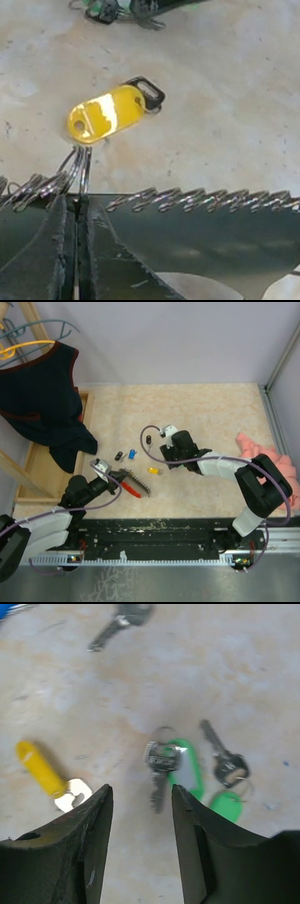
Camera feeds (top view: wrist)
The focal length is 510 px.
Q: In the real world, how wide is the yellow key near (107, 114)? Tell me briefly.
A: Close to 0.022 m.
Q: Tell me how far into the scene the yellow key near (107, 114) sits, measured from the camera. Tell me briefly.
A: Roughly 0.278 m from the viewpoint.
